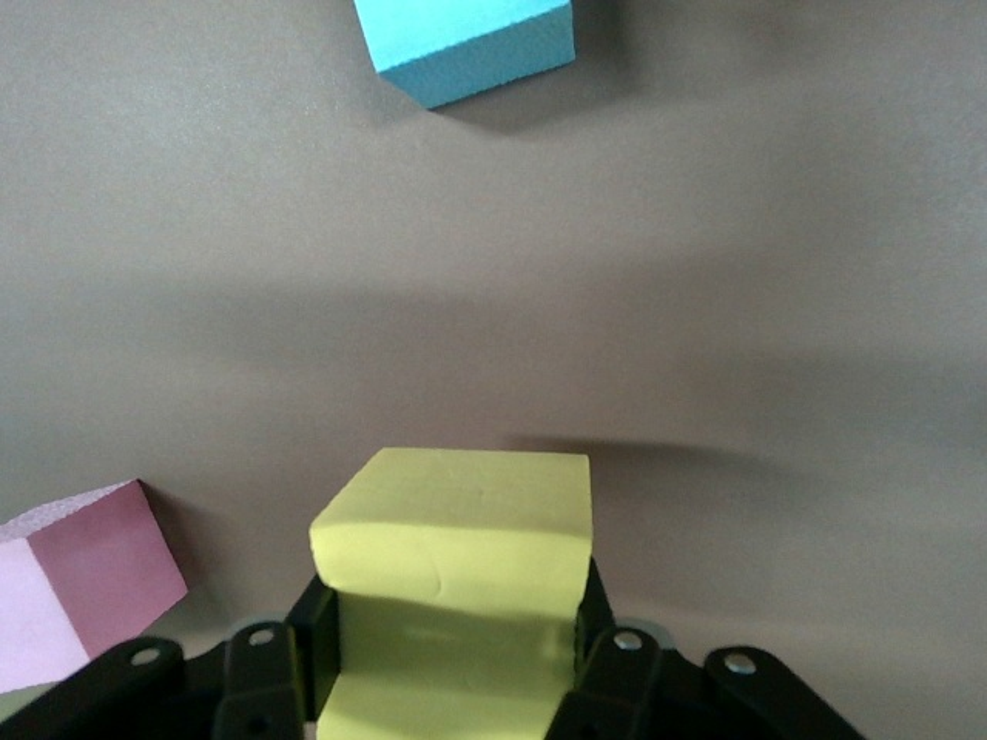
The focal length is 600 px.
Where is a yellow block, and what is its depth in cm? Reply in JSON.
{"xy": [454, 551], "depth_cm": 12.9}
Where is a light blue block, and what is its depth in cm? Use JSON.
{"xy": [443, 50], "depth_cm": 17.0}
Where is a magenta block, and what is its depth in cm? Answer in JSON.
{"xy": [90, 574], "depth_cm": 24.8}
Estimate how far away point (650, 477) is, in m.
0.249
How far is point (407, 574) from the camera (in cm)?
13.1
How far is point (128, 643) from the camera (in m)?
0.106
